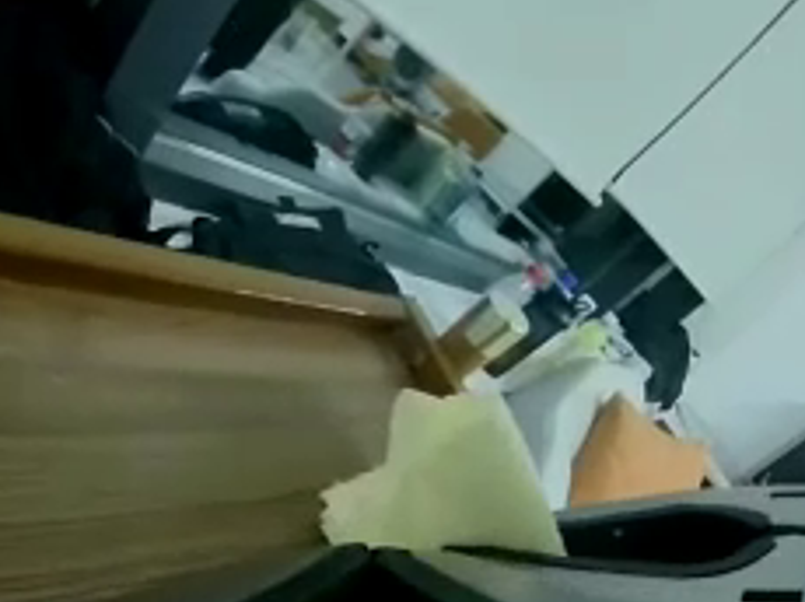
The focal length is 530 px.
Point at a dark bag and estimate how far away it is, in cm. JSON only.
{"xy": [288, 239], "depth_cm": 71.2}
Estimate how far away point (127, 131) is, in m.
0.539
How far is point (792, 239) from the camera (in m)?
2.020
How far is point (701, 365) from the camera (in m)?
2.265
